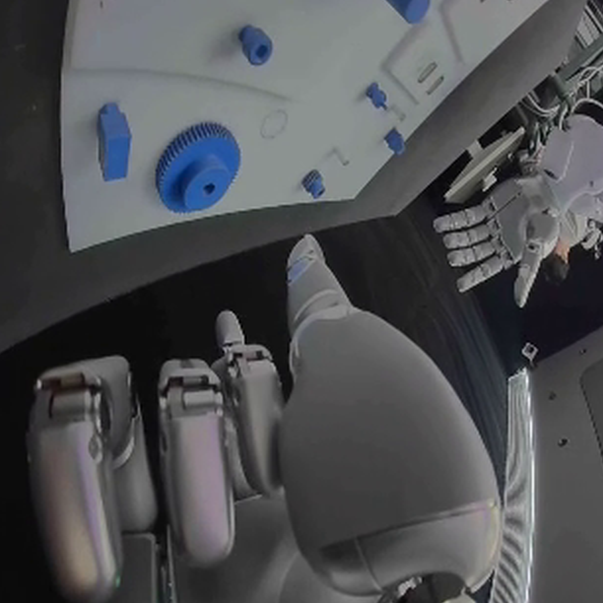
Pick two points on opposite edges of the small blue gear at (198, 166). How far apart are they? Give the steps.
Physical size ~ 5.9 cm
Edges: (170, 209), (223, 129)
Apparent size = sqrt((223 - 170)**2 + (209 - 129)**2) = 96 px
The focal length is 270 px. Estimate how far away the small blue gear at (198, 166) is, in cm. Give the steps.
Distance = focal length * physical size / apparent size = 270 * 5.9 / 96 = 16.6 cm
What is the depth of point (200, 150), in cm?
14.7
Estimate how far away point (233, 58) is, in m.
0.107
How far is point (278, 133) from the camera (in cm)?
18.9
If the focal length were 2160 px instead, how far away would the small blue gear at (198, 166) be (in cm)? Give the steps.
Distance = focal length * physical size / apparent size = 2160 * 5.9 / 96 = 132.8 cm
